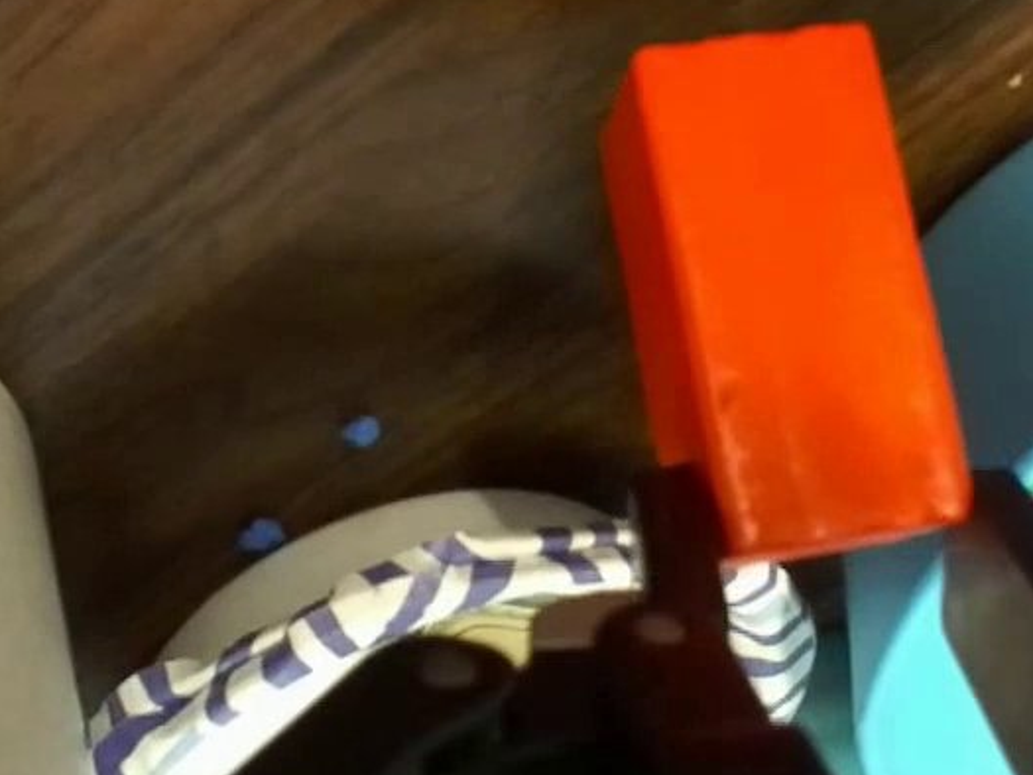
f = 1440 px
The physical length of the orange block at pixel <778, 296> comes to roughly 61 mm.
From the look of it, the orange block at pixel <778, 296> is 163 mm from the camera.
The breadth of the orange block at pixel <778, 296> is about 35 mm.
